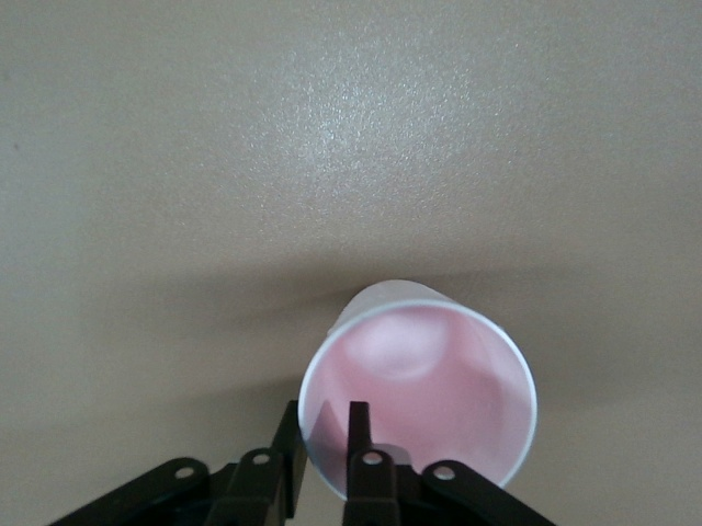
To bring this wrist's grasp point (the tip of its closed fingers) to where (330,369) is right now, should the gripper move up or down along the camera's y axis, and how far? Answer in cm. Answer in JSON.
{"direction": "up", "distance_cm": 2.0}

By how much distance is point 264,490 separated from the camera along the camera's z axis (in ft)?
0.339

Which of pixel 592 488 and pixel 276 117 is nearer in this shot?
pixel 276 117

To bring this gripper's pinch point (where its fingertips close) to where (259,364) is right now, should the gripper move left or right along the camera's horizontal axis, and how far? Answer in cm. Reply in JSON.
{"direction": "left", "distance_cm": 3.8}

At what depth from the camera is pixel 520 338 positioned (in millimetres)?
215

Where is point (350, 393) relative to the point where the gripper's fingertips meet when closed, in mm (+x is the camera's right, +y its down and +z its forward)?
(9, -6, 23)

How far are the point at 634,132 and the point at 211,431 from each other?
257 millimetres

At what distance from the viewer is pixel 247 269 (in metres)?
0.208

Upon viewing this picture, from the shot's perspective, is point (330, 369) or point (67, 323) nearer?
point (330, 369)

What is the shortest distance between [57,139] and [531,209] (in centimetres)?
22.7

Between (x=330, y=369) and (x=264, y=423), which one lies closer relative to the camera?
(x=330, y=369)

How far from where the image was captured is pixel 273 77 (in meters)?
0.194

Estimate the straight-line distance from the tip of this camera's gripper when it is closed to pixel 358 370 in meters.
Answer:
0.048

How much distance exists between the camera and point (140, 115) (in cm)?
19.6

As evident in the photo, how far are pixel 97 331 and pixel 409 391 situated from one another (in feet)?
0.521

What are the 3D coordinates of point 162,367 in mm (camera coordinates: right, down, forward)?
(-98, 51, 216)

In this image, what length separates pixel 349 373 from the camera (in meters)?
0.202

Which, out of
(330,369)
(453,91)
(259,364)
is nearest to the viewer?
(330,369)

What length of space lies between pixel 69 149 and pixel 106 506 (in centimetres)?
17.0

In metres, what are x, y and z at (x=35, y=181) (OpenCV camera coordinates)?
(-0.152, -0.041, 0.201)

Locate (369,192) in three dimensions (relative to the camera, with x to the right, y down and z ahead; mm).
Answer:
(7, -36, 203)

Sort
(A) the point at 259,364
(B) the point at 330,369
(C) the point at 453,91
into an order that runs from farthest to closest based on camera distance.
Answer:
1. (A) the point at 259,364
2. (C) the point at 453,91
3. (B) the point at 330,369

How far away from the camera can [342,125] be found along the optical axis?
0.198 metres

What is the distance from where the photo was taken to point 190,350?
8.45 inches

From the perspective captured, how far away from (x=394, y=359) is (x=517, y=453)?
0.084 m

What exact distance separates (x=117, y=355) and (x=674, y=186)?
0.943 ft

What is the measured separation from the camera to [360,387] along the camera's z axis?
20.0 cm
